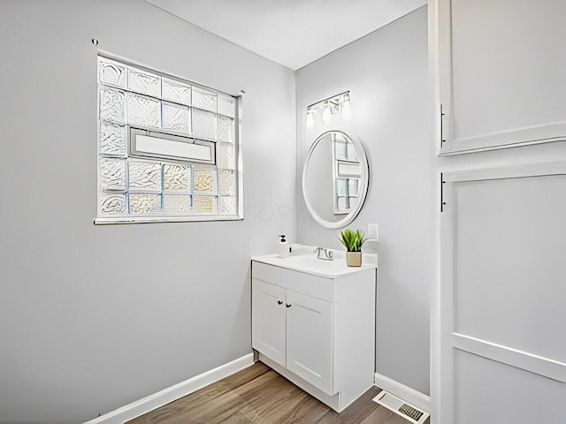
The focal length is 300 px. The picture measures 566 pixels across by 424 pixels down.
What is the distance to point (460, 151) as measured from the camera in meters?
1.32

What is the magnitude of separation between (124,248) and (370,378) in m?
1.84

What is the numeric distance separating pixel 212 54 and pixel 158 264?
5.08ft

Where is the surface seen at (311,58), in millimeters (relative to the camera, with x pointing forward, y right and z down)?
(2551, 243, -1298)

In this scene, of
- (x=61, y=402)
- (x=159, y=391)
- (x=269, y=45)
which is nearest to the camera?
(x=61, y=402)

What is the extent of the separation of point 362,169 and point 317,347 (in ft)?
4.18

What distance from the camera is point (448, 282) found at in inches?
53.7

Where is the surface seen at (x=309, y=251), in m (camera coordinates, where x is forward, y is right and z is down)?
(2.63, 0.23, 0.34)

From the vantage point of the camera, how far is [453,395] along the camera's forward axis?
1.35 meters

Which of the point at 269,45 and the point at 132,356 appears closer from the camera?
the point at 132,356

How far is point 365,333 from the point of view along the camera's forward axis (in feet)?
6.75

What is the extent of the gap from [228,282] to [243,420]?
35.0 inches

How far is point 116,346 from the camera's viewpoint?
1.76m

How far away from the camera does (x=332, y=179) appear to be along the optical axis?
8.00 ft

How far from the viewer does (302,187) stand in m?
2.69

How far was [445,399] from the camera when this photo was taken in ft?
4.51

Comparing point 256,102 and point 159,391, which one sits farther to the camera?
point 256,102

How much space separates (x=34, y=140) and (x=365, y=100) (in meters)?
2.04

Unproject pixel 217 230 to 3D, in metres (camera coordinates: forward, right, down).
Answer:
(2.23, -0.49, 0.14)

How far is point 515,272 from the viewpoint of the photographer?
3.86 feet

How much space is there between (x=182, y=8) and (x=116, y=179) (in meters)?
1.17

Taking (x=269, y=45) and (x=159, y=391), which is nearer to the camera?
(x=159, y=391)

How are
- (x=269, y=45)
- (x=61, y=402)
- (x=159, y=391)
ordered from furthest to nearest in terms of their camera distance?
(x=269, y=45) > (x=159, y=391) > (x=61, y=402)
